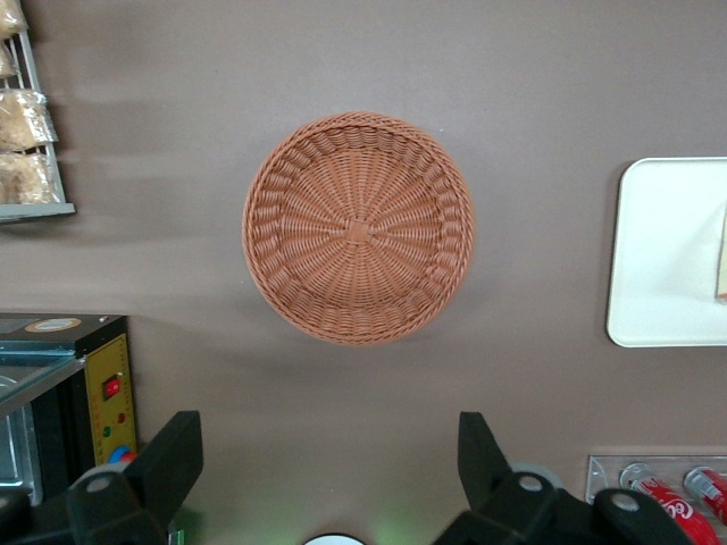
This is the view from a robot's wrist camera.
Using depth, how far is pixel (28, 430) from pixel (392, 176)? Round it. About 53 cm.
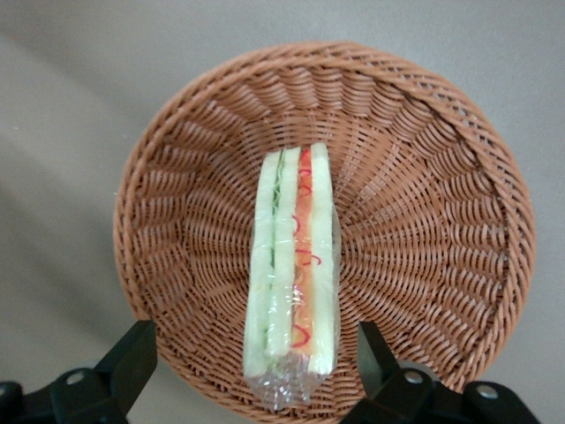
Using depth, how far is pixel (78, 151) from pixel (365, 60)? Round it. About 25 cm.
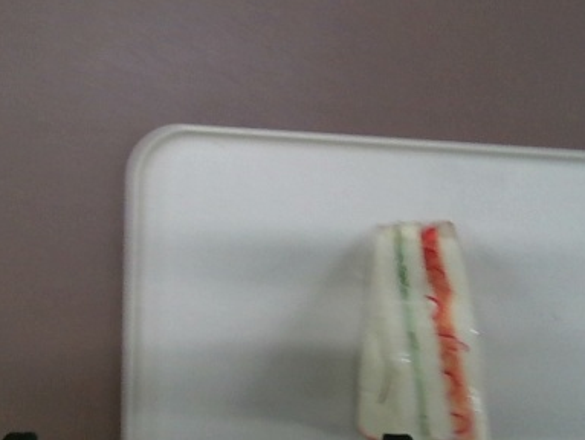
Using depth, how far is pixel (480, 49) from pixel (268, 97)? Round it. About 13 cm.
